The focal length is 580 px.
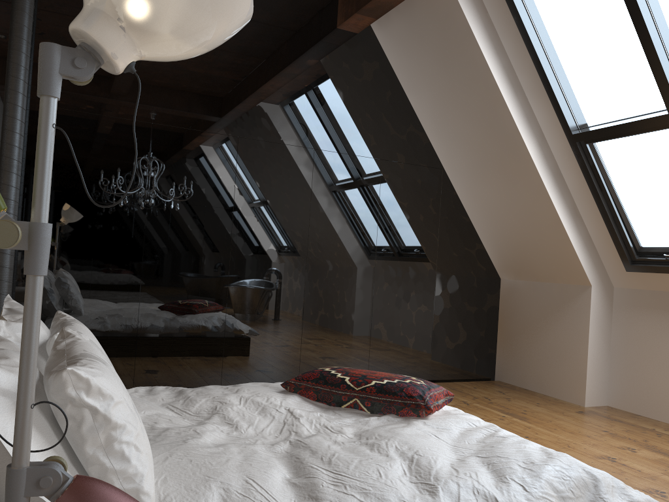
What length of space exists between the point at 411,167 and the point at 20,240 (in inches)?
186

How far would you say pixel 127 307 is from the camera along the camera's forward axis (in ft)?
14.0

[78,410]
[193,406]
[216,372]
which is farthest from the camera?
[216,372]

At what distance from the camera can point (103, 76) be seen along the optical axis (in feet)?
13.7

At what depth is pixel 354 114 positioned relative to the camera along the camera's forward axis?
16.6 ft

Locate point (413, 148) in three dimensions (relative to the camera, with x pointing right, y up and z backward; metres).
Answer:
(0.72, 0.95, -5.33)

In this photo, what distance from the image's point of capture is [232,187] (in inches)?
181

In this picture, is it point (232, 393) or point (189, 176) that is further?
point (189, 176)

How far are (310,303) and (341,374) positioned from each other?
7.07 ft

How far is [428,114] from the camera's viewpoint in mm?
5206

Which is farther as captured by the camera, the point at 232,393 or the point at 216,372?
the point at 216,372

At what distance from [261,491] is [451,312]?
4.16 metres

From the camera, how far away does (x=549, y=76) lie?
421 centimetres

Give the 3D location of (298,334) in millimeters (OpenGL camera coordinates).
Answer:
(-304, -703, -4854)

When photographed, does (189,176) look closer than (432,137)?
Yes

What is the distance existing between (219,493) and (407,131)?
4.25m

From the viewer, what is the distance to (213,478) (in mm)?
1594

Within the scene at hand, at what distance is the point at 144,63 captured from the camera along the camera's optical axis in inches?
170

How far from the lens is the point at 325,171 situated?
4.95m

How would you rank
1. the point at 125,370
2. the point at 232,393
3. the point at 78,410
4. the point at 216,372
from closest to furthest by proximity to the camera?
the point at 78,410 → the point at 232,393 → the point at 125,370 → the point at 216,372

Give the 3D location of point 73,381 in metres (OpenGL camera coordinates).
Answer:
(-0.59, -0.29, -1.30)

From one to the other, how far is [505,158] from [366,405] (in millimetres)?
2868

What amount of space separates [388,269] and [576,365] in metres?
1.78
